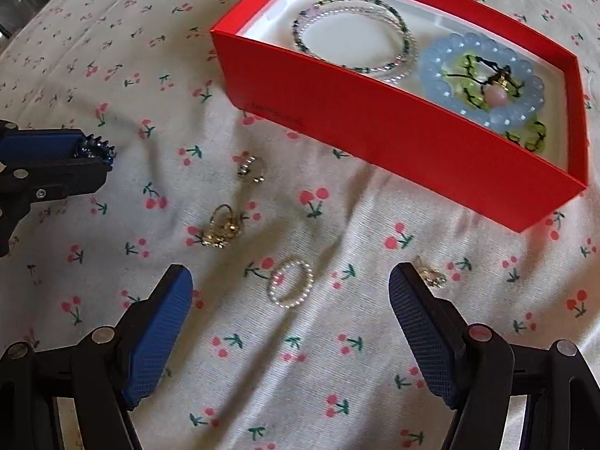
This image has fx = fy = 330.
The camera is 14.7 cm above the bed.
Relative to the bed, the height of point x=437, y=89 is 4.2 cm.
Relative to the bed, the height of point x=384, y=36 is 3.4 cm.
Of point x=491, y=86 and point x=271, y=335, point x=271, y=335 is lower.
